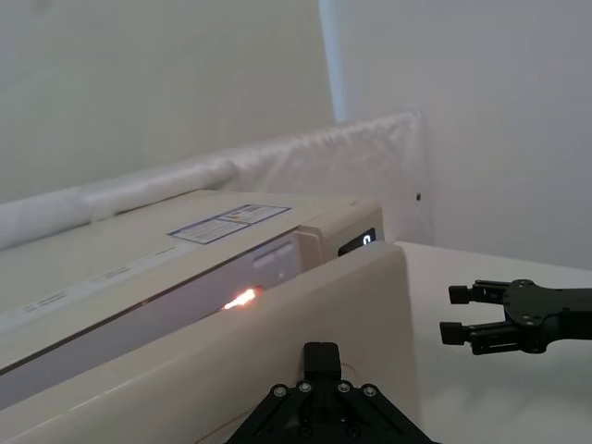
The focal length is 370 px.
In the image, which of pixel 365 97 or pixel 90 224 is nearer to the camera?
pixel 90 224

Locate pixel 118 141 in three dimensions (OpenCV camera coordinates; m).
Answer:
(-0.270, -0.120, 0.545)

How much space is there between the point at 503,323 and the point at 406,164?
0.625 meters

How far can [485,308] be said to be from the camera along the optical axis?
551 millimetres

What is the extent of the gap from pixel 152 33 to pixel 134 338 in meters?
0.544

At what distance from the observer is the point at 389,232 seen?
0.855 metres

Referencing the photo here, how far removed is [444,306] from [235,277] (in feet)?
1.469

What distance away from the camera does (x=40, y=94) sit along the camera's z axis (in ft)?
1.537

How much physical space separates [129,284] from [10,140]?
38.1cm

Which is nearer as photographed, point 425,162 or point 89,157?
point 89,157

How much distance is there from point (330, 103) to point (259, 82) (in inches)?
9.47

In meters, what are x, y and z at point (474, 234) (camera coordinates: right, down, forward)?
(0.433, 0.030, 0.906)

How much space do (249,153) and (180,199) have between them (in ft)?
0.469

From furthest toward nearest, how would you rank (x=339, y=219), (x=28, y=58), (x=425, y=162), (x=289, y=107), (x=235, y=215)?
(x=425, y=162), (x=289, y=107), (x=28, y=58), (x=235, y=215), (x=339, y=219)

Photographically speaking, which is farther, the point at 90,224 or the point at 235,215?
the point at 90,224

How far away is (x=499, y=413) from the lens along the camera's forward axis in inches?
14.82

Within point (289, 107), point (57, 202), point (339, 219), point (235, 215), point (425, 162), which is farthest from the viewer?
point (425, 162)

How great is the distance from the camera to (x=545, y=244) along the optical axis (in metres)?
0.826

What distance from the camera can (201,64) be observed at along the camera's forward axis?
0.636 m

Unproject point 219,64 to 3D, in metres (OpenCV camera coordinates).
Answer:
(-0.145, -0.287, 0.664)

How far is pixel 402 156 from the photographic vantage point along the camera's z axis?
85.5 centimetres

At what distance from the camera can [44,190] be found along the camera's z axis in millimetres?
482

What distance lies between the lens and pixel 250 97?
725mm
